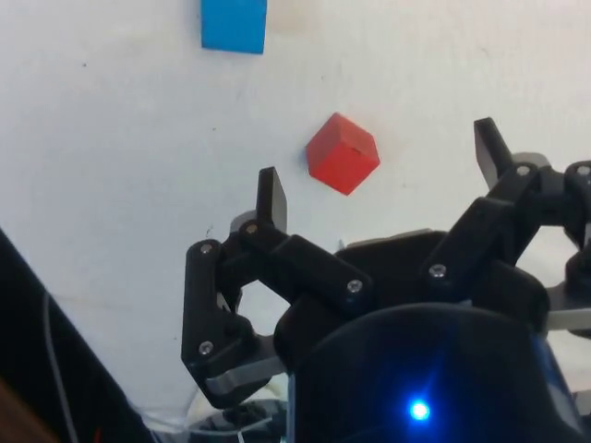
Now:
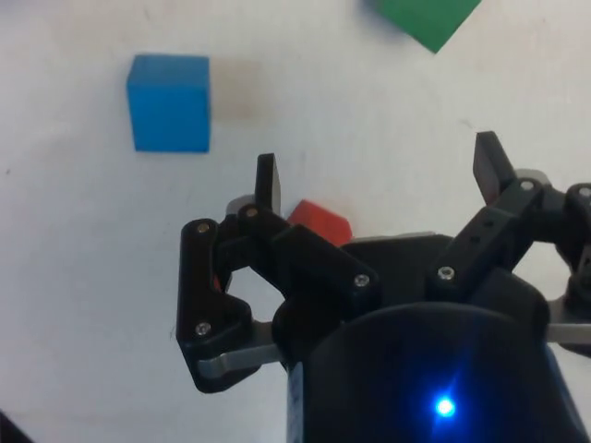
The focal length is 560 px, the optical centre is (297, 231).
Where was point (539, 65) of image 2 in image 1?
[555, 2]
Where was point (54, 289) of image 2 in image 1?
[111, 178]
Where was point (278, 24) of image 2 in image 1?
out of view
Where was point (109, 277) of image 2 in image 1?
[159, 171]
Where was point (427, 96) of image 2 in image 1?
[454, 22]
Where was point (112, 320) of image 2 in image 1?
[157, 213]
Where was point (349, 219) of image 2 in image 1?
[375, 136]
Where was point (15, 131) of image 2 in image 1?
[96, 25]
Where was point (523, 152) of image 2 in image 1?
[533, 83]
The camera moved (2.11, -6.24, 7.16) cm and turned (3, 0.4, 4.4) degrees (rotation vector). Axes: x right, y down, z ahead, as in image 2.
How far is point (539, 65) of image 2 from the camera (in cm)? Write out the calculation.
Same point in image 1: (555, 2)
Lens distortion: small
With the camera's turn undone = (555, 2) rotated by (-3, -0.4, -4.4) degrees = (528, 18)
Disparity in y = 18 - 65 = -47 px
Pixels from centre = 18 - 231 = -213 px
Depth = (focal length · move down - pixels from centre · move ahead) / disparity = (560 · (-6.24) - (-213) · 7.16) / (-47) = (-3494.4 - (-1525.08)) / (-47) = -1969.32 / (-47) = 41.9 cm
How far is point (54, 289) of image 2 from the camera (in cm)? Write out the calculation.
Same point in image 1: (111, 178)
Lens distortion: small
With the camera's turn undone = (111, 178) rotated by (-3, -0.4, -4.4) degrees = (105, 222)
Disparity in y = 222 - 289 = -67 px
Pixels from centre = 222 - 231 = -9 px
Depth = (focal length · move down - pixels from centre · move ahead) / disparity = (560 · (-6.24) - (-9) · 7.16) / (-67) = (-3494.4 - (-64.44)) / (-67) = -3429.96 / (-67) = 51.2 cm
